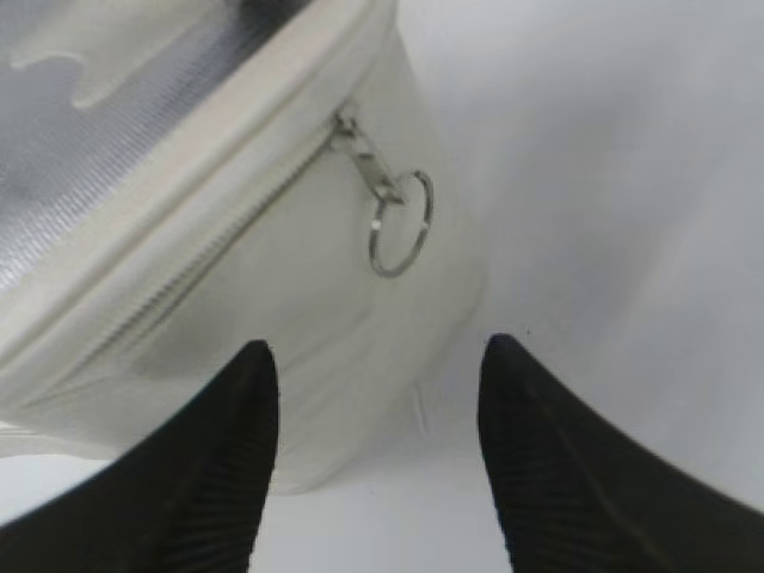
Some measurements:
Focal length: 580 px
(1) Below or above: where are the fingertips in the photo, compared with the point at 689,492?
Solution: above
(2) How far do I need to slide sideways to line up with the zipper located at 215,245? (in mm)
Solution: left: 32 mm
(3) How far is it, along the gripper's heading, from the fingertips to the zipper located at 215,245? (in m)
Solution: 0.009 m
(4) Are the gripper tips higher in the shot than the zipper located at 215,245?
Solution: no
